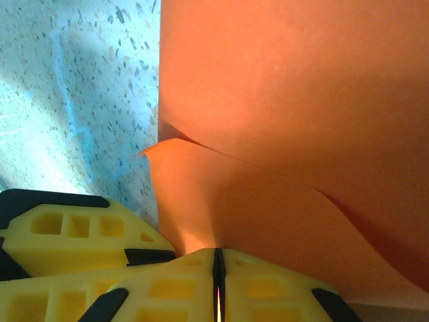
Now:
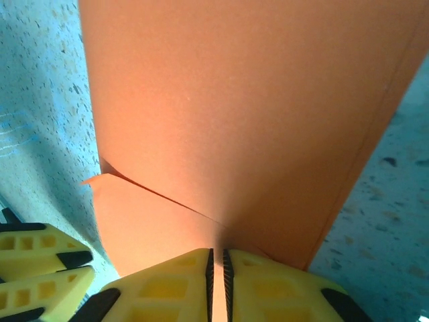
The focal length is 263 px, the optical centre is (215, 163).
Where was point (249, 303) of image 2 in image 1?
on the gripper
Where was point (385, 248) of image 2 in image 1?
out of view
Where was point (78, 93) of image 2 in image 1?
[123, 22]
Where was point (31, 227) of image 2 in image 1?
moved
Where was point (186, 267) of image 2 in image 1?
on the gripper
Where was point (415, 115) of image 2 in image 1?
out of view
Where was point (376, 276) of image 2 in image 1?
out of view
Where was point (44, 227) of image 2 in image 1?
moved
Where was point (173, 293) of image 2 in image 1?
on the gripper
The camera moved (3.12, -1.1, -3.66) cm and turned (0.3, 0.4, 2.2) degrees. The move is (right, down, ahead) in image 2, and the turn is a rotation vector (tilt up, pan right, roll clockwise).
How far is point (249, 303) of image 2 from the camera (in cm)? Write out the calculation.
Match in image 1: it moves with the camera, so can't triangulate
Depth by eye ≈ 5.6 cm
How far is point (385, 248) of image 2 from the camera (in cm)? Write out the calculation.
Match in image 1: out of view, so can't triangulate
Depth by eye ≈ 5.6 cm
